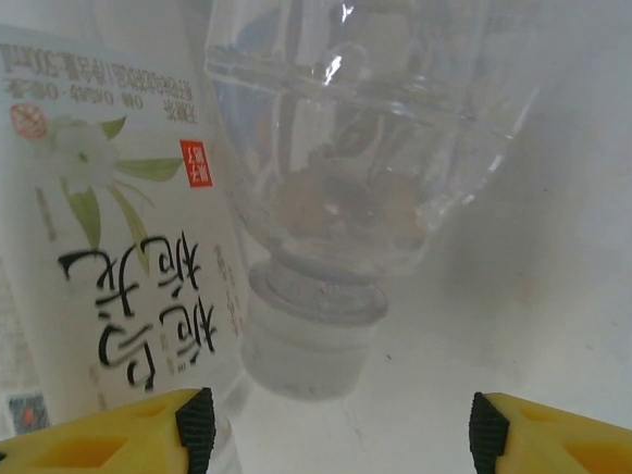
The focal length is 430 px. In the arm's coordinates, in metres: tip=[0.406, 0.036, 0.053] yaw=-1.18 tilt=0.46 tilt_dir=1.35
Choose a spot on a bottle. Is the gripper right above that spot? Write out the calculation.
Bottle: pixel (372, 113)
Spot straight below the gripper: (388, 350)
Error right in the image ≈ -0.004 m
Error up in the image ≈ 0.067 m
Image right, in the arm's axes = (cos(yaw), sin(yaw)) = (cos(-1.18), sin(-1.18)) = (0.381, -0.925)
Image up, in the arm's axes = (-sin(yaw), cos(yaw)) = (0.925, 0.381)
Move = error right * image right + error up * image up = -0.004 * (0.381, -0.925) + 0.067 * (0.925, 0.381) = (0.060, 0.029) m
Target = tip + move = (0.406, 0.036) + (0.060, 0.029) = (0.466, 0.065) m
Distance to move = sqrt(0.060^2 + 0.029^2) = 0.067 m
Lined up (within 0.02 m)? 0.067 >= 0.02, so no
